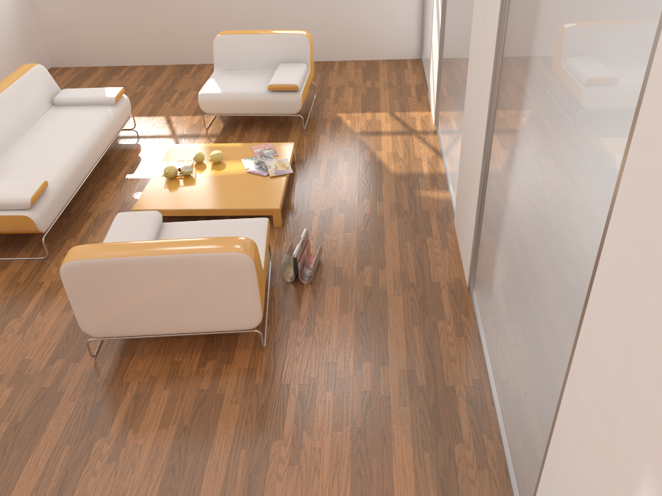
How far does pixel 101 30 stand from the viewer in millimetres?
6821

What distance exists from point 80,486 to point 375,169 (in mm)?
3063

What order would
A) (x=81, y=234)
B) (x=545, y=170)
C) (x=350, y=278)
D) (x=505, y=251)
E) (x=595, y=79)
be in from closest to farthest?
1. (x=595, y=79)
2. (x=545, y=170)
3. (x=505, y=251)
4. (x=350, y=278)
5. (x=81, y=234)

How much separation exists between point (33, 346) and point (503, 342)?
95.8 inches

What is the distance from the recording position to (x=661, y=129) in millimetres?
1169

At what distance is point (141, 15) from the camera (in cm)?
670

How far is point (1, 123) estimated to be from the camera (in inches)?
177

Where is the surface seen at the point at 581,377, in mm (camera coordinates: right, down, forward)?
(664, 345, 1615)

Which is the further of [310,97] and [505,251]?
[310,97]

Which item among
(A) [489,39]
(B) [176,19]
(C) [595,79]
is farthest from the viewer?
(B) [176,19]

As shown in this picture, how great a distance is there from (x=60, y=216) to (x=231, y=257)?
2.18 metres

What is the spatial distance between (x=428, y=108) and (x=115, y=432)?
13.3ft

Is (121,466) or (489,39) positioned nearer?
(121,466)

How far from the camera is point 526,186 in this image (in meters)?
2.26

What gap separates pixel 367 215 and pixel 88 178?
2.28 m

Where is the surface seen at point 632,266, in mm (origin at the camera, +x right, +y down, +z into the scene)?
(643, 40, 1300)

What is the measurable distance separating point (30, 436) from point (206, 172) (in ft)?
7.45

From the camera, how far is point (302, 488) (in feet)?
8.23

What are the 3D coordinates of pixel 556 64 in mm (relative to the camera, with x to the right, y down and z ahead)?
(699, -570, 1892)

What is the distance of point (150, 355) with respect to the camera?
125 inches

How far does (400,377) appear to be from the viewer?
2982 mm

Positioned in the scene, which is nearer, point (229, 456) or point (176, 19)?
point (229, 456)

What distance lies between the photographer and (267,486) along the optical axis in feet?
8.28
